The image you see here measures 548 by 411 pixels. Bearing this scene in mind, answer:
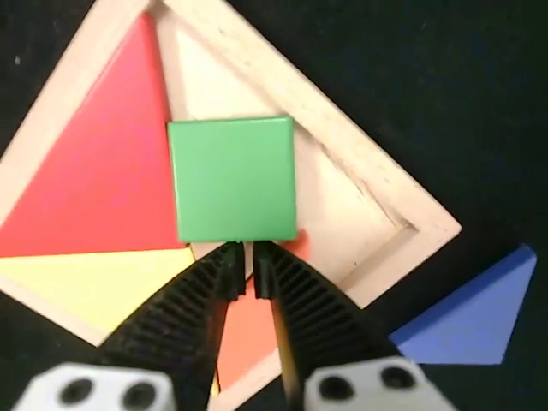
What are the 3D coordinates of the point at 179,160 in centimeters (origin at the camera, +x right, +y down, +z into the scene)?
(-3.0, -1.3, 11.1)

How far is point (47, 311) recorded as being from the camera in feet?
0.450

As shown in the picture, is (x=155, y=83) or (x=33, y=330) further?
(x=33, y=330)

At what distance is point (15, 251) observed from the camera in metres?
0.127

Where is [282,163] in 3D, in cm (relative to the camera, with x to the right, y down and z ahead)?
(0.0, -1.2, 11.1)

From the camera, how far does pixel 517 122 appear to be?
0.116 meters

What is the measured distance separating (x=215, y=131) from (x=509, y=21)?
0.085 m

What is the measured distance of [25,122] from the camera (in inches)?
4.38

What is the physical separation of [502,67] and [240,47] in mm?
73

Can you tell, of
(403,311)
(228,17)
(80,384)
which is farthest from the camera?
(403,311)

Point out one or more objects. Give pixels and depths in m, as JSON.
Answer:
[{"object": "green square", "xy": [234, 180], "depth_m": 0.113}, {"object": "tray", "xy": [342, 137], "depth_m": 0.112}, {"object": "red triangle", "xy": [95, 163], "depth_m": 0.115}, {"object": "blue triangle", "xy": [475, 317], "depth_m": 0.134}]

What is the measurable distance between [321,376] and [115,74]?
3.62 inches

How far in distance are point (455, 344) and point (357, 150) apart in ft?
0.268

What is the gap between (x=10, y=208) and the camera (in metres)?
0.122

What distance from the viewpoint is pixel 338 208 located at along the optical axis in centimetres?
12.6

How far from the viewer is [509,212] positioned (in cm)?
12.8

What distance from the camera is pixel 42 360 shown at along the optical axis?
15.3 cm

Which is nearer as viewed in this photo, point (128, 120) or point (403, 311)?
point (128, 120)
